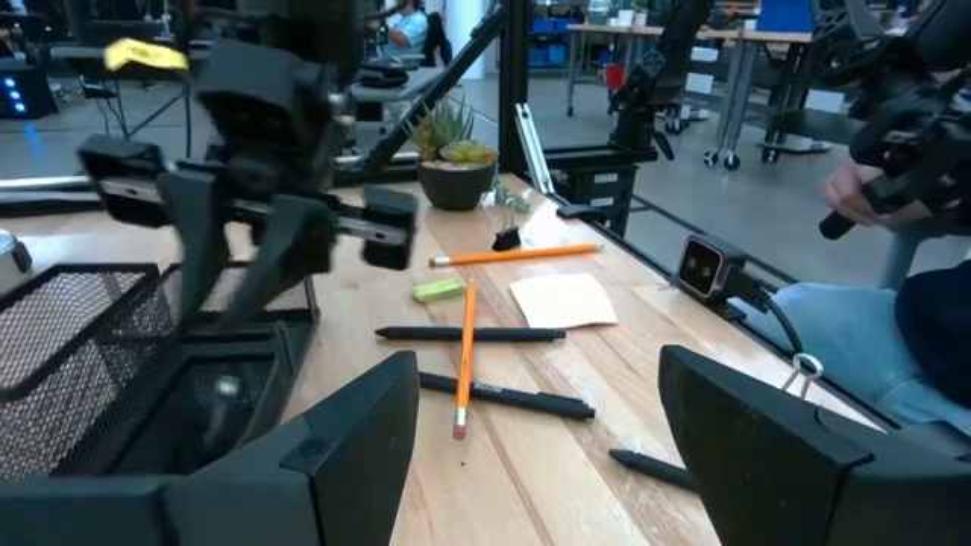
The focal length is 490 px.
Robot: what's my move to the black pen at (543,402) in my own frame, on all axes, in metres? Format: JSON Positive means left and down and forward.
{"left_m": -0.023, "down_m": 0.123, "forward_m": 0.166}

how far left-right is the organizer at (109,373) relative to the hand
[metres] Format: JSON Positive means left.
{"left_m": 0.196}

Is the orange pencil at (463,389) left or right of the robot hand? Format: JSON
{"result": "left"}

How much reach is still needed along the approach axis to get level with the orange pencil at (463,389), in metres? Format: JSON
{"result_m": 0.170}

wrist camera: gripper needs up or down to point at the orange pencil at (463,389)? Format: JSON
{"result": "down"}

